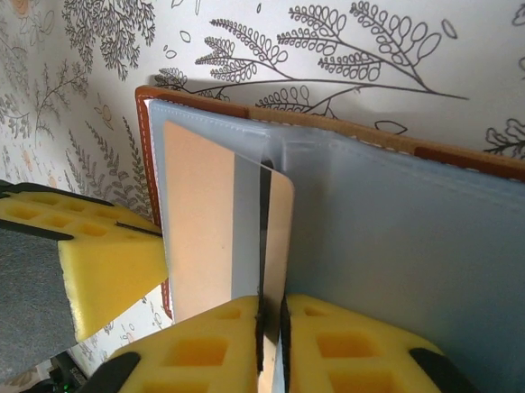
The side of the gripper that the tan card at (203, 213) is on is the left.
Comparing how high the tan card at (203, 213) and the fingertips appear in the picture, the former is higher.
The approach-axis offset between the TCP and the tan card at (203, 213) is 25 mm.
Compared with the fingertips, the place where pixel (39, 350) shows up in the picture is lower.
